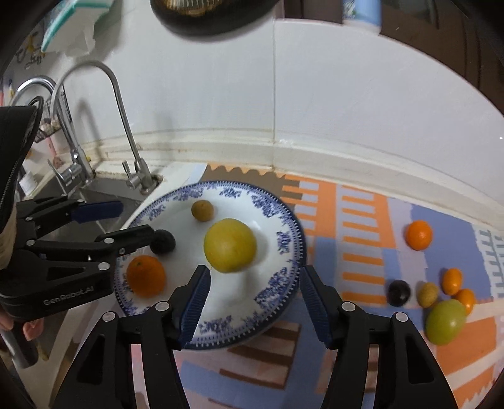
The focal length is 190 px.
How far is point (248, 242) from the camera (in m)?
0.17
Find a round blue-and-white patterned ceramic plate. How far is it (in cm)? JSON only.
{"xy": [291, 238], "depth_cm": 19.9}
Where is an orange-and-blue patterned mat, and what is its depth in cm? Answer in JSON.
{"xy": [355, 226], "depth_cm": 22.2}
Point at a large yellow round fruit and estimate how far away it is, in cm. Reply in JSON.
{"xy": [230, 244], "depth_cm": 16.5}
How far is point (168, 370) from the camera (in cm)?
4.0
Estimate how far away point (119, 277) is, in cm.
16.5
